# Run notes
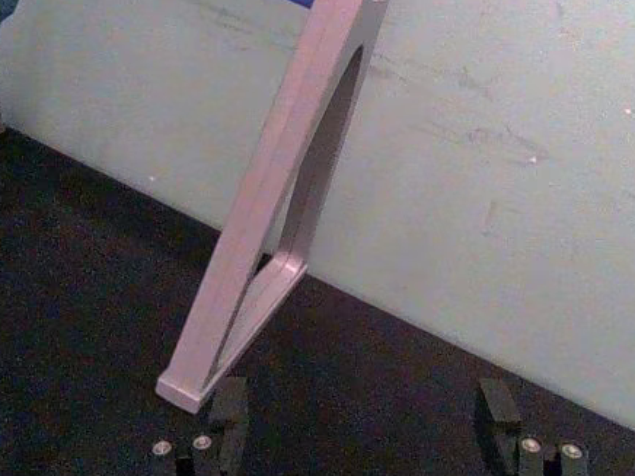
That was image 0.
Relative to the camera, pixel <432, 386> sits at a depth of 382 millimeters.
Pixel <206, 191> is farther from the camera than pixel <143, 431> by 177 millimeters.
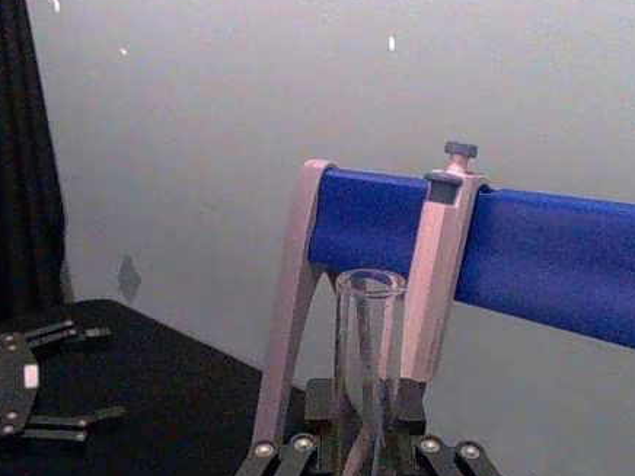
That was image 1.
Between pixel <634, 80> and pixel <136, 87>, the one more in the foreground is pixel <634, 80>.
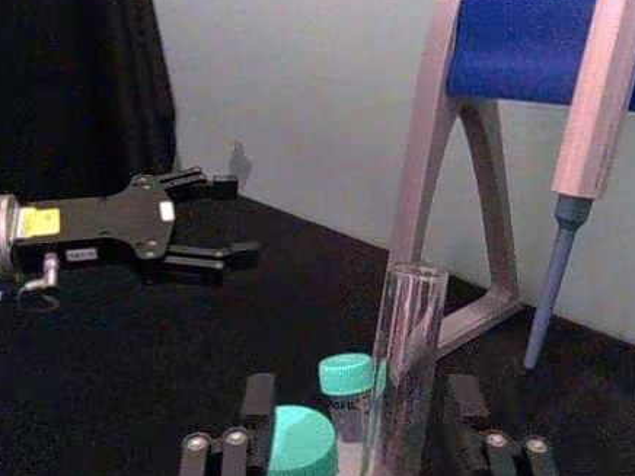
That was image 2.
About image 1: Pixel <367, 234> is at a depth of 379 millimeters.
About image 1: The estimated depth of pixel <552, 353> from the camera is 428 millimeters.
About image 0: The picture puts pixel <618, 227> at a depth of 370 millimeters.
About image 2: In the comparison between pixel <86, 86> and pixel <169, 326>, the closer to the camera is pixel <169, 326>.
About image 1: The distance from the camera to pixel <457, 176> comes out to 307 millimeters.
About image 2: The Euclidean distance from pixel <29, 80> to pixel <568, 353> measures 856 millimeters.
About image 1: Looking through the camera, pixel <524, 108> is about 405 millimeters away.
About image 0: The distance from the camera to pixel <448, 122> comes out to 381 millimeters.
